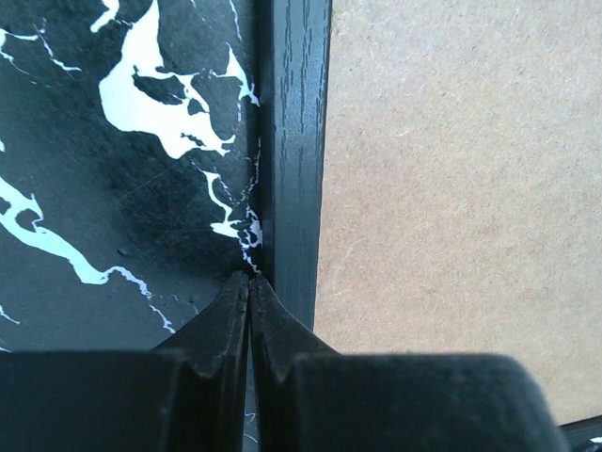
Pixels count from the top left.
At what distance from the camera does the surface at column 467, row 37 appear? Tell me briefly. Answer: The surface at column 467, row 37 sits 0.128 m from the camera.
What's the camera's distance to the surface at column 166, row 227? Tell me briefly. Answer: Measured from the camera, the surface at column 166, row 227 is 0.129 m away.
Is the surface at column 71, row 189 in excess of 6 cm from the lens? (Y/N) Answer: Y.
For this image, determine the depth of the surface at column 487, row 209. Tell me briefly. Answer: The surface at column 487, row 209 lies at roughly 0.163 m from the camera.
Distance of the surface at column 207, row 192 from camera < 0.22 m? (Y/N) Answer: Y.
